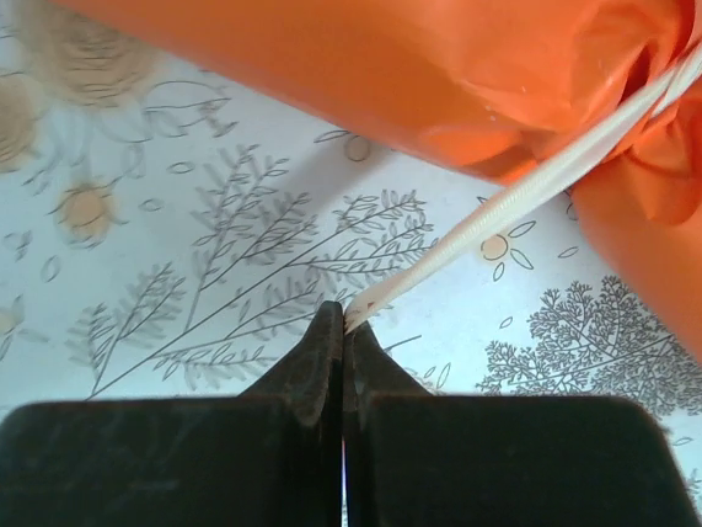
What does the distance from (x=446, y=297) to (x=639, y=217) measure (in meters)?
0.064

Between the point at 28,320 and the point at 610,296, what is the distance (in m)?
0.205

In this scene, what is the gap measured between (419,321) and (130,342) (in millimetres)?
101

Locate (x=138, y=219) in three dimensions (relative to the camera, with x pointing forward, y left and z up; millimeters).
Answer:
(154, 69, 14)

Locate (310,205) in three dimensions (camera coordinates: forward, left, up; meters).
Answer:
(0.159, 0.014, 0.019)

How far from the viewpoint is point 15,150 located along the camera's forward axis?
146 mm

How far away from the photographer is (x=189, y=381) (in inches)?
6.66

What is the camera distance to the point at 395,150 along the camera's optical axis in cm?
15.8

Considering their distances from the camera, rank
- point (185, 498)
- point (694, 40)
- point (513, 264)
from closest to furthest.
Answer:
point (185, 498) → point (694, 40) → point (513, 264)

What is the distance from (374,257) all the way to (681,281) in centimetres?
8.8

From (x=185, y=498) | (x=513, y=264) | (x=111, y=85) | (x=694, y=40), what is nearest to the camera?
(x=185, y=498)

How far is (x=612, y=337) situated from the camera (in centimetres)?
18.2

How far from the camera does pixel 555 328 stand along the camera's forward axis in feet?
0.587

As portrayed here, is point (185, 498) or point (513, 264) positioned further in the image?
point (513, 264)

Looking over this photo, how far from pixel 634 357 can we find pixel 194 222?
0.555ft

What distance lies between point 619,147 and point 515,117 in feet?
0.116

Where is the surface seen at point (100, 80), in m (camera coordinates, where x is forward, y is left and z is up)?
(0.144, 0.077, 0.056)

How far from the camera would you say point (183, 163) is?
0.498ft

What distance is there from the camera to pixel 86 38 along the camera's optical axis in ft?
0.462

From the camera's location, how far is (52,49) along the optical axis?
14.0 centimetres

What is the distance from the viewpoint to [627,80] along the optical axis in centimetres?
12.1

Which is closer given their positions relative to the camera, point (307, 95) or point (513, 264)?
point (307, 95)
